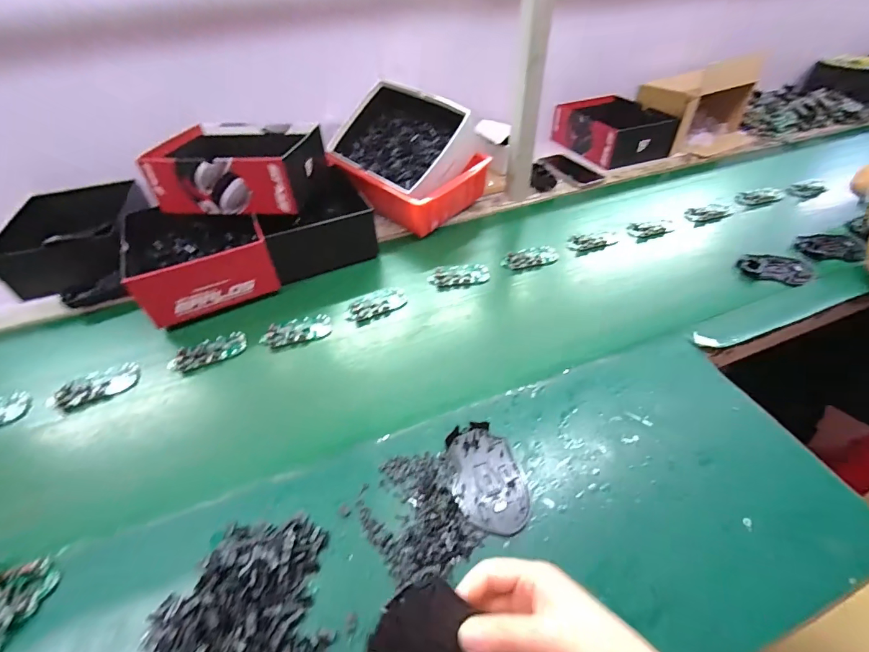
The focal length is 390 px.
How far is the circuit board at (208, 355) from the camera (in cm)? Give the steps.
Opposite edges: (168, 366), (247, 339)
True size ≈ 11.9 cm
Size in the image = sqrt((247 - 168)^2 + (366 - 339)^2) = 83 px
Distance = focal length * true size / size in the image = 390 * 11.9 / 83 = 55.9 cm
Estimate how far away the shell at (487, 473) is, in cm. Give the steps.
Opposite edges: (458, 428), (508, 537)
True size ≈ 12.7 cm
Size in the image = sqrt((508 - 458)^2 + (537 - 428)^2) = 120 px
Distance = focal length * true size / size in the image = 390 * 12.7 / 120 = 41.3 cm
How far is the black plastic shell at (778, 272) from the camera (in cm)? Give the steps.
Opposite edges: (736, 262), (812, 275)
True size ≈ 12.8 cm
Size in the image = sqrt((812 - 736)^2 + (275 - 262)^2) = 77 px
Distance = focal length * true size / size in the image = 390 * 12.8 / 77 = 64.8 cm
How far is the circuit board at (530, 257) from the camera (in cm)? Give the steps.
Opposite edges: (501, 265), (557, 252)
True size ≈ 10.0 cm
Size in the image = sqrt((557 - 501)^2 + (265 - 252)^2) = 57 px
Distance = focal length * true size / size in the image = 390 * 10.0 / 57 = 68.4 cm
